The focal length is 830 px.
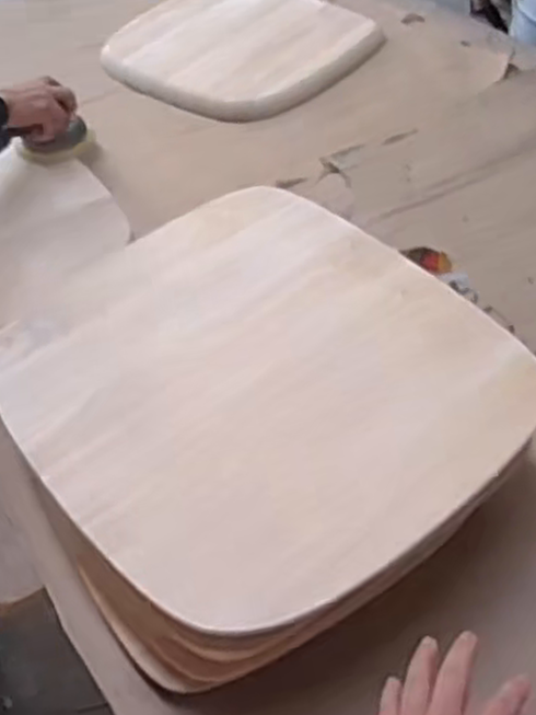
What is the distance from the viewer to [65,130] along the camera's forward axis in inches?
47.00

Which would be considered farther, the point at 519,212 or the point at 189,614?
the point at 519,212

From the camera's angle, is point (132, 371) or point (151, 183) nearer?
point (132, 371)

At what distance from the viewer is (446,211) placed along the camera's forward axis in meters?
1.127

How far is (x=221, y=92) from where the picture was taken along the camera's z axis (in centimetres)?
132.8

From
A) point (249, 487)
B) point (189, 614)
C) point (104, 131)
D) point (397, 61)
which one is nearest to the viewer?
point (189, 614)

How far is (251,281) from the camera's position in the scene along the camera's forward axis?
83.1cm

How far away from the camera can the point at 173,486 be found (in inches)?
27.20

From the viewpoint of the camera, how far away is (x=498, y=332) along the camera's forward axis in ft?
2.569

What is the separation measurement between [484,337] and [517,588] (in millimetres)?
231

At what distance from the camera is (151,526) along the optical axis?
0.669 m

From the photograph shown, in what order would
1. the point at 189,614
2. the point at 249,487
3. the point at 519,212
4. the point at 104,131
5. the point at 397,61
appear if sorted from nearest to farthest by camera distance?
1. the point at 189,614
2. the point at 249,487
3. the point at 519,212
4. the point at 104,131
5. the point at 397,61

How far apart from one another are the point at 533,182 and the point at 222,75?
1.760 feet

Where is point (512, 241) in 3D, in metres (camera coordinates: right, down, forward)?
(0.323, -0.154, 1.089)

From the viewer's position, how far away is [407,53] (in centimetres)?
141.2

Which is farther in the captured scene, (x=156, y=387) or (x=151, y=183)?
(x=151, y=183)

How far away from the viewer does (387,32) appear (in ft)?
4.799

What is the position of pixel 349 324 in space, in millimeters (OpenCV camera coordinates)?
(78, -32, 791)

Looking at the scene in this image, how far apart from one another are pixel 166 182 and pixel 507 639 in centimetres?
75.3

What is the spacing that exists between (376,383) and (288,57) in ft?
2.736

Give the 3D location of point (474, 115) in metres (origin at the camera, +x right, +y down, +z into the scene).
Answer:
(0.319, -0.374, 1.260)

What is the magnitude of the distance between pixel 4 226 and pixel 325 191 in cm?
44.3

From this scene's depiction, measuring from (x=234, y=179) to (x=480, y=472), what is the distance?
0.642m
